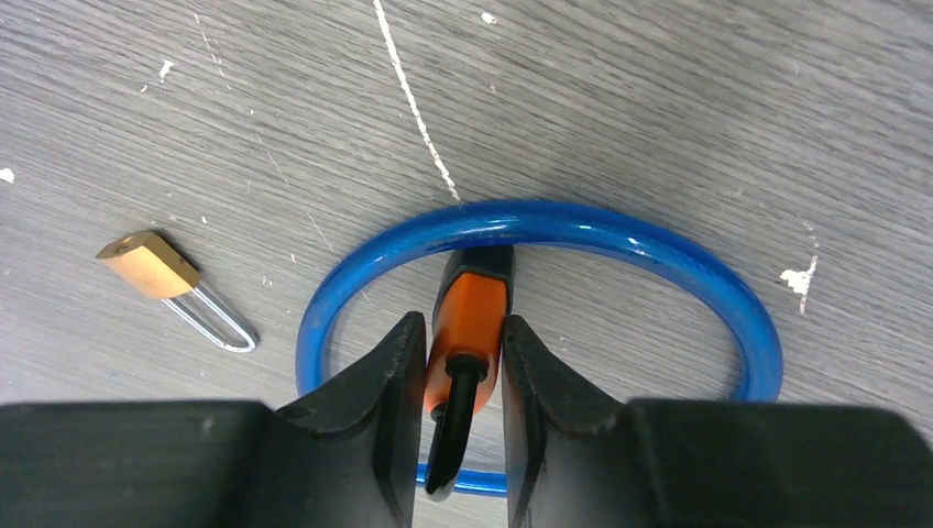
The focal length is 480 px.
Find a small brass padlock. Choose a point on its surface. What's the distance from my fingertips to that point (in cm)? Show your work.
Where the fingertips would meet: at (458, 324), depth ~ 14.9 cm
Small brass padlock: at (138, 255), depth ~ 17.9 cm
Forward = object depth - fingertip depth = 17.9 - 14.9 = 3.0 cm
Right of the fingertips ~ -12.2 cm
Down from the fingertips ~ -2.2 cm
Distance = sqrt(forward**2 + right**2 + down**2) = sqrt(3.0**2 + (-12.2)**2 + (-2.2)**2) = 12.8 cm
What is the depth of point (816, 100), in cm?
10.3
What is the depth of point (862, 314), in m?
0.140
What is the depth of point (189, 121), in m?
0.144
